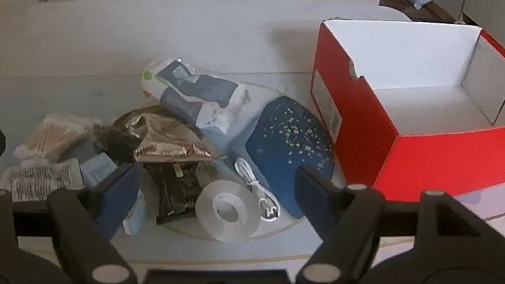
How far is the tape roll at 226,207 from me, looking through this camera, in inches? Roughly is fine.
12 in.
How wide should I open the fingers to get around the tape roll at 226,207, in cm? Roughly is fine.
I'd put it at 6 cm.
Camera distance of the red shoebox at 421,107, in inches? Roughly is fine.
Depth: 16 in.
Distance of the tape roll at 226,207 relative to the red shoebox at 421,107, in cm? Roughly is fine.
About 29 cm, straight-line.
